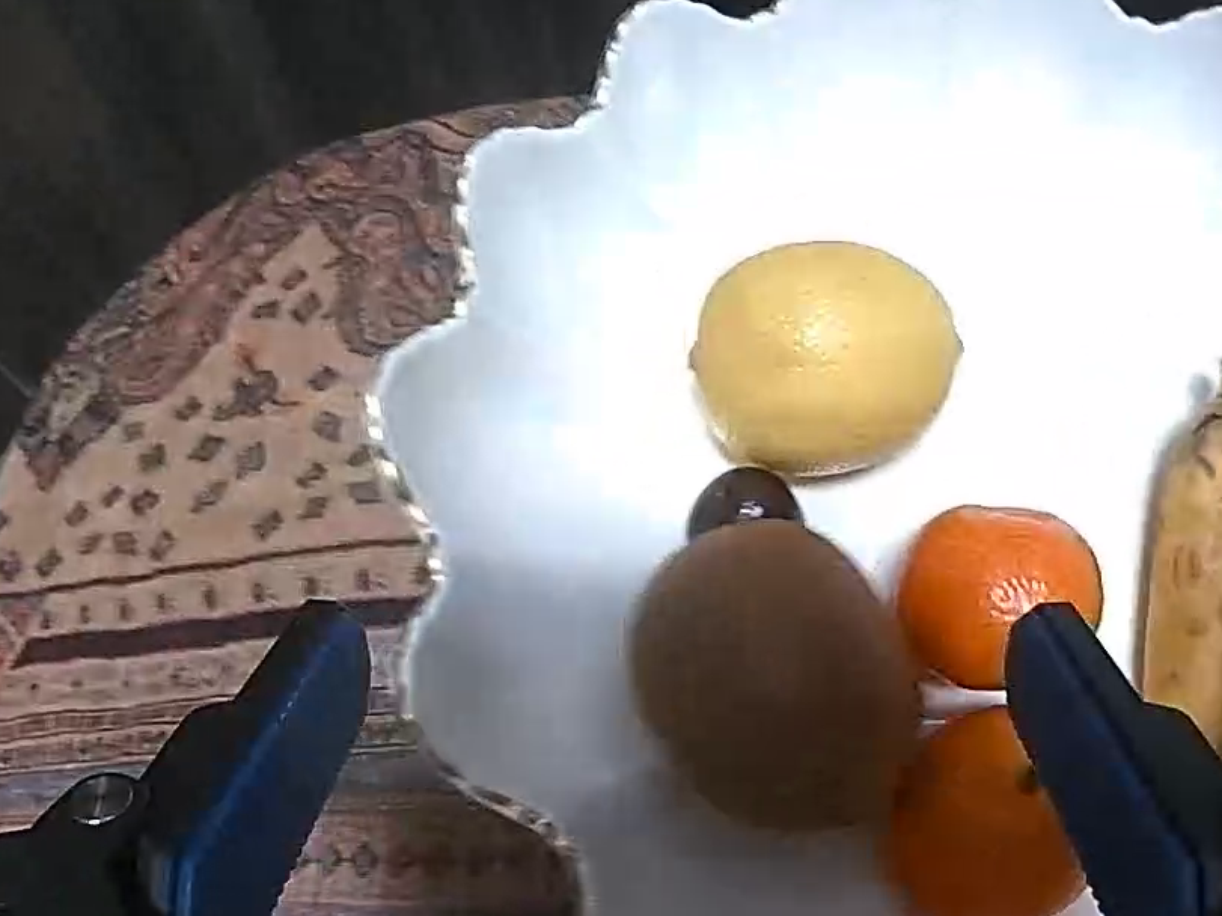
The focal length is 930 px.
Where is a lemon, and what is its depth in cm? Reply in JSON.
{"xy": [827, 359], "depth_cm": 19.3}
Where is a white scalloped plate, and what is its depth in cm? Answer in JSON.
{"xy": [1001, 125], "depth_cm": 25.1}
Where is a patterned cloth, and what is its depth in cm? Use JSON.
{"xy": [217, 427], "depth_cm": 25.5}
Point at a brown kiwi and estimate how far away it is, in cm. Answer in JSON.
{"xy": [775, 675], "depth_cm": 15.4}
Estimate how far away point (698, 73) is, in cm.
23.6
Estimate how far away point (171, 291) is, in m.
0.283
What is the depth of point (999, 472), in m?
0.227
